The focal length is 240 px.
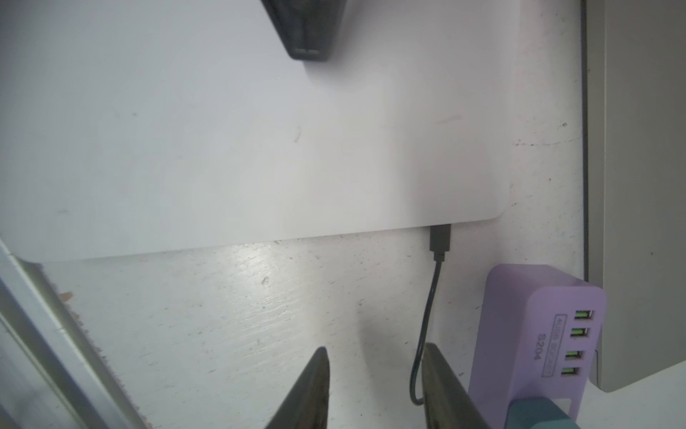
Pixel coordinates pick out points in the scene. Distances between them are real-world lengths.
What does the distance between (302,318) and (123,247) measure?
8.4cm

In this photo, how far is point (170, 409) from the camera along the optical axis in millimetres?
123

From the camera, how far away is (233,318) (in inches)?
4.71

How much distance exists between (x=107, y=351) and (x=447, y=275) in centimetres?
17.5

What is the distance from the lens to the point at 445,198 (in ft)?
0.41

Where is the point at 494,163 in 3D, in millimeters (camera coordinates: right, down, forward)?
(76, -28, 128)

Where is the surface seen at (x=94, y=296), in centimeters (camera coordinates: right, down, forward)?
(-11.4, 3.1, 10.6)

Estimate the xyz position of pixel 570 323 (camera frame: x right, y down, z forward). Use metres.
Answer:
(0.109, 0.048, 0.120)

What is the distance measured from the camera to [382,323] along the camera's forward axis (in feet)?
0.45

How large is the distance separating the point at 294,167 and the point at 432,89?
0.07 m

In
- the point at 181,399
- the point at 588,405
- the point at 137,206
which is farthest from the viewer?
the point at 588,405

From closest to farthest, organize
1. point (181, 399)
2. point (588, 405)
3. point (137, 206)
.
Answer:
point (137, 206)
point (181, 399)
point (588, 405)

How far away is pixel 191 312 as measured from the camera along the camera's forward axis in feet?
0.38

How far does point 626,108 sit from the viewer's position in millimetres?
126

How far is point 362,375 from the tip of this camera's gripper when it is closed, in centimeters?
5.5

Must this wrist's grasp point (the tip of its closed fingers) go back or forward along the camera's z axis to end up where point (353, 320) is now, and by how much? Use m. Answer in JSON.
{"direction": "forward", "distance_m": 0.037}

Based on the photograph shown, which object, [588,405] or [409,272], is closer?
[409,272]

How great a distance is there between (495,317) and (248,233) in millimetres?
137

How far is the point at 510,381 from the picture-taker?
0.394 ft

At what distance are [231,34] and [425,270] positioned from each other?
0.14m

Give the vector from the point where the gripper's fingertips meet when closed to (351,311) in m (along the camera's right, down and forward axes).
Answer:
(-0.001, -0.004, 0.036)

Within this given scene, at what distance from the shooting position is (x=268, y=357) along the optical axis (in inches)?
4.98

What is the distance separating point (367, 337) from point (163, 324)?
4.02 inches

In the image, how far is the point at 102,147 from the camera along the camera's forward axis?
9.2cm

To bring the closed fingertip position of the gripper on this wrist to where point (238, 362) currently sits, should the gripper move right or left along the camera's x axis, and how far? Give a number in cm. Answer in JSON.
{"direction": "left", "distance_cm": 6.0}

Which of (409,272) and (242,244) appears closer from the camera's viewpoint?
(242,244)

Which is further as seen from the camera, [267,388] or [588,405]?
[588,405]
